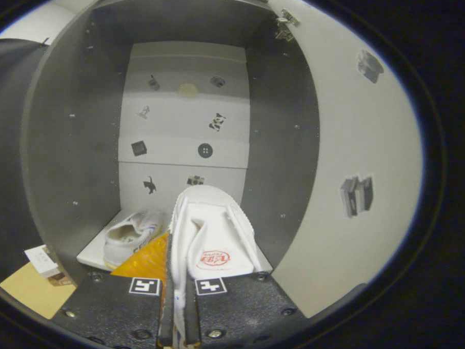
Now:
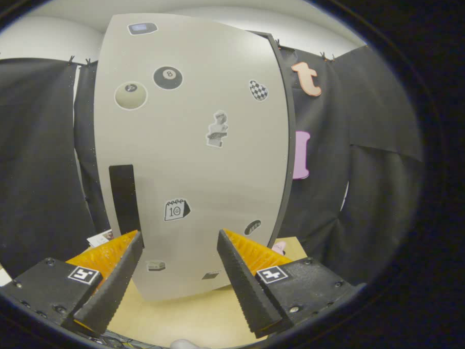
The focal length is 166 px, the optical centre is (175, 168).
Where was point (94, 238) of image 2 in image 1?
[32, 252]
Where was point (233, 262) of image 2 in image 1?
on the gripper
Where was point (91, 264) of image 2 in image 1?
on the gripper
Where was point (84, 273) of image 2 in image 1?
on the gripper
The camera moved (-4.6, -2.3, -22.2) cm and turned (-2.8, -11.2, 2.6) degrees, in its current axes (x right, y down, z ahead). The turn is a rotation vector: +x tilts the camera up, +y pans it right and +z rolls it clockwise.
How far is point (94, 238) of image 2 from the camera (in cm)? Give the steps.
In image 1: (32, 252)
Lens distortion: too large to triangulate
Depth ≈ 67.1 cm
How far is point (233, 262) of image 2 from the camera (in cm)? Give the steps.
In image 1: it moves with the camera, so can't triangulate
Depth ≈ 10.0 cm
